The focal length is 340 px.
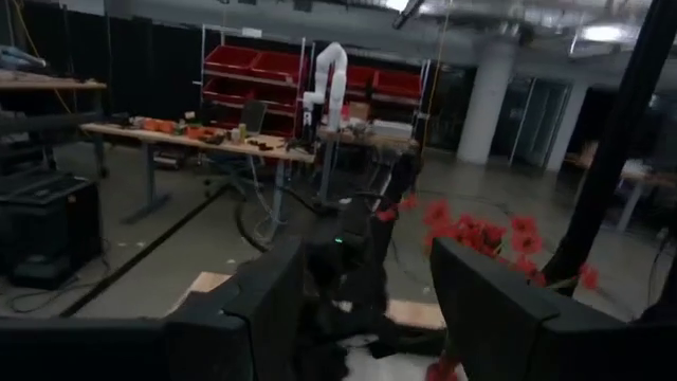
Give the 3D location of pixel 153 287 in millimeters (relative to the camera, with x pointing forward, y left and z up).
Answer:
(2153, 1184, -593)

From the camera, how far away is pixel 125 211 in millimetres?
3114

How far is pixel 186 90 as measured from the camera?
4106 millimetres

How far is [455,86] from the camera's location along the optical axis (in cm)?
572.4

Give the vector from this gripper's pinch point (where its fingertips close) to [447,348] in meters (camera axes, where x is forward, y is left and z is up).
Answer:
(0.432, -0.160, -0.227)

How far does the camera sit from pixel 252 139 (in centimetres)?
305.4

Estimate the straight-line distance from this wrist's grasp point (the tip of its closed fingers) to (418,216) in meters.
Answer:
4.221

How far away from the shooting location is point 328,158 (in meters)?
2.923

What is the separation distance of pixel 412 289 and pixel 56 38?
190.86 inches

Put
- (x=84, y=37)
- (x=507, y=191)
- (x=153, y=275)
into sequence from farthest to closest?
(x=507, y=191), (x=84, y=37), (x=153, y=275)

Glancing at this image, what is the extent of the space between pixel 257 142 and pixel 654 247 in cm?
475.4

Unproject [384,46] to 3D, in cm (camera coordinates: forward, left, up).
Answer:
(509.9, -65.2, 220.4)

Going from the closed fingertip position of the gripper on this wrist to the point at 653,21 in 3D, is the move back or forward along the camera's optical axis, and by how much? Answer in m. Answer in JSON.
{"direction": "forward", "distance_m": 0.388}

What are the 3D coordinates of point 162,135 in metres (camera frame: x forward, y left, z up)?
(2.743, 1.438, 0.464)

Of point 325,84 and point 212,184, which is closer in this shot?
point 325,84

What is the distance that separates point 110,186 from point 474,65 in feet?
17.934

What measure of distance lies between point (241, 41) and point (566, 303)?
477.4cm

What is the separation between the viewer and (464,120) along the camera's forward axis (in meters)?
5.970

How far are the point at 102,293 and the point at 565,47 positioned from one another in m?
6.949

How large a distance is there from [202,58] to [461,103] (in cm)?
412.5

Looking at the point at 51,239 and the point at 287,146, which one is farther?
the point at 287,146

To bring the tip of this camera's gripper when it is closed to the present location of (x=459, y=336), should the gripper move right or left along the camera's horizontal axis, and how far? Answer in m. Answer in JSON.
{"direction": "right", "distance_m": 0.020}

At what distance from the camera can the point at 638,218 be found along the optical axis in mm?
4490

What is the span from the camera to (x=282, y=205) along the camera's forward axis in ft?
10.575

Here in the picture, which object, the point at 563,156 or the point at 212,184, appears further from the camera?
the point at 563,156

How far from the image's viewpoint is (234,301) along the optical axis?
0.210 ft

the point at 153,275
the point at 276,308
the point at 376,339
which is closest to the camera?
the point at 276,308
